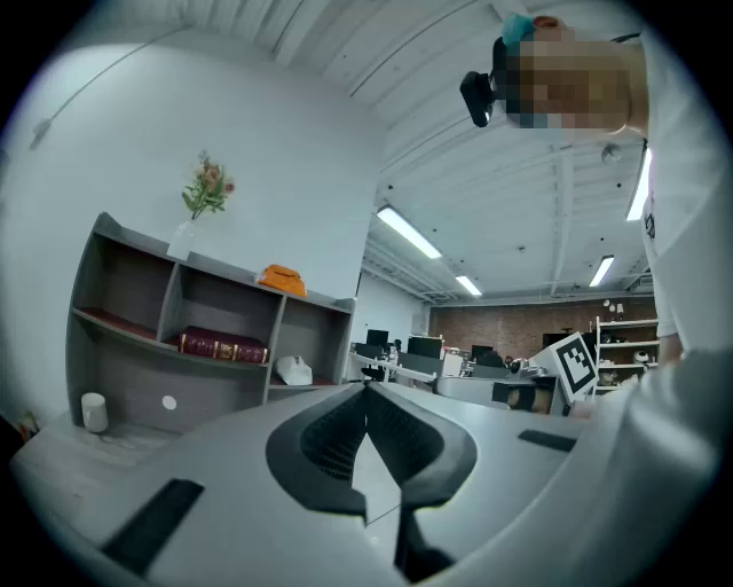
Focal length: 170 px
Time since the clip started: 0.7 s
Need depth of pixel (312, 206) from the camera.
approx. 0.71 m
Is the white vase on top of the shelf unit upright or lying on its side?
The white vase is standing upright.
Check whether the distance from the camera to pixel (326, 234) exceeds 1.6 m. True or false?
false
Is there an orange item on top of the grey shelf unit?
Yes, there is.
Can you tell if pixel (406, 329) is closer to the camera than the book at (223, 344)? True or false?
false
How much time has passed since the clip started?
0.7 s
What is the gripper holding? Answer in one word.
Nothing
